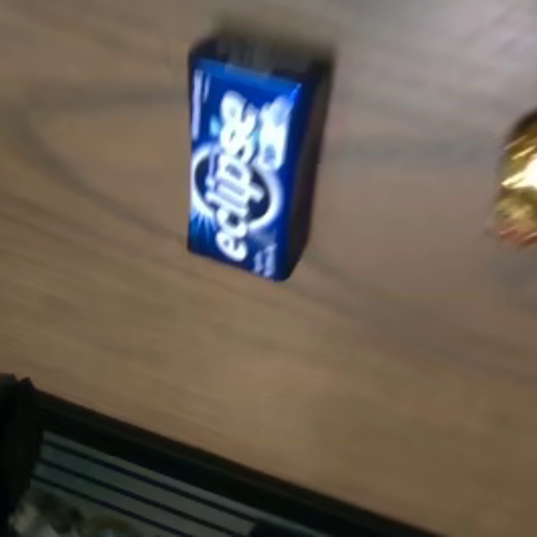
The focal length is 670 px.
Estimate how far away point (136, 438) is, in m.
0.336
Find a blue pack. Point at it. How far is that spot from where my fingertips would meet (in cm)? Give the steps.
Where the fingertips would meet: at (353, 382), depth ≈ 9.9 cm
Blue pack: at (258, 78), depth ≈ 18.9 cm
Forward = object depth − fingertip depth = 18.9 − 9.9 = 9.0 cm
Right of the fingertips ≈ -2.7 cm
Down from the fingertips ≈ -5.9 cm
Distance = √(forward² + right² + down²) = √(9.0² + (-2.7)² + (-5.9)²) = 11.1 cm
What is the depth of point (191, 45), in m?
0.214
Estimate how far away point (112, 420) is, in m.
0.339
